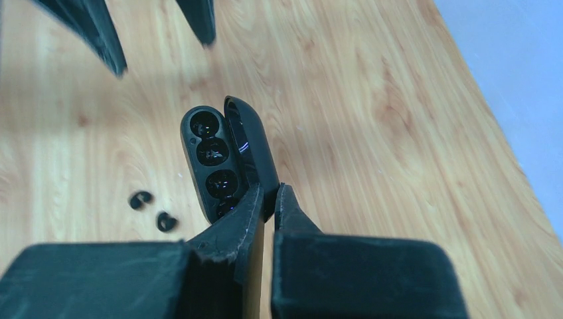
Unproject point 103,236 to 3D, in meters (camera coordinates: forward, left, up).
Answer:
(0.350, 0.217, -0.097)

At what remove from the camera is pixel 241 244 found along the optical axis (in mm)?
73

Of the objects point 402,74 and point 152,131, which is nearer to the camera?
point 152,131

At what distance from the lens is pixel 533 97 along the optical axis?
0.370 metres

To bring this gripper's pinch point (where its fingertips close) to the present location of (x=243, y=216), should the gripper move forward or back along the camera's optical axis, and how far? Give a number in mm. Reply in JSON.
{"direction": "back", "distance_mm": 52}

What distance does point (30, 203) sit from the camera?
358mm

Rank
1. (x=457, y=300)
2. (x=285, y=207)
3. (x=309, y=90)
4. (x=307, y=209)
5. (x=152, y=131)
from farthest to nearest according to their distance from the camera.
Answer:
1. (x=309, y=90)
2. (x=152, y=131)
3. (x=307, y=209)
4. (x=285, y=207)
5. (x=457, y=300)

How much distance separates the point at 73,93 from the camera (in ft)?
1.343

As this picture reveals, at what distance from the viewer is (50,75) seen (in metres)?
0.417

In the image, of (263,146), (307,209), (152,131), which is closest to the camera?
(263,146)

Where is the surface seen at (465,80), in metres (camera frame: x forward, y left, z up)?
(0.446, -0.295, 0.122)

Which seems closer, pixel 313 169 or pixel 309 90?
pixel 313 169

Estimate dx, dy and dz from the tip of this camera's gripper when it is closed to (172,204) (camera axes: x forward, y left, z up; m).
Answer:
(0.217, 0.130, -0.042)

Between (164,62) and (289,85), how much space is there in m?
0.193

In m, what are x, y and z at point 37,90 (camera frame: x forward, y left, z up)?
(0.408, 0.349, 0.098)

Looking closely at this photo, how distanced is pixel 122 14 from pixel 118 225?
13.25 inches

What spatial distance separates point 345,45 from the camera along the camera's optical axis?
457 millimetres

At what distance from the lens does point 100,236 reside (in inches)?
13.78

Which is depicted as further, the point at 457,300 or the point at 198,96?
the point at 198,96

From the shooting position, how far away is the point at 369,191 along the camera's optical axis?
38.3 cm

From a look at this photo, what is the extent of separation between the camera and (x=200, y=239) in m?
0.079

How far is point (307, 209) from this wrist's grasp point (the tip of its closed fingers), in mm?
233

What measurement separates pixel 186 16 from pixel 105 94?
0.274 metres

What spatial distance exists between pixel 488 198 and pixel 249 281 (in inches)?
17.10

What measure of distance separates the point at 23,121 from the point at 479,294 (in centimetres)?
64.3

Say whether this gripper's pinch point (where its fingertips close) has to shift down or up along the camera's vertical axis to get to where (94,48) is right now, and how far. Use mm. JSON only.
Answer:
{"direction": "up", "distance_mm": 82}

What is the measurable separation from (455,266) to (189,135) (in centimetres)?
37.6
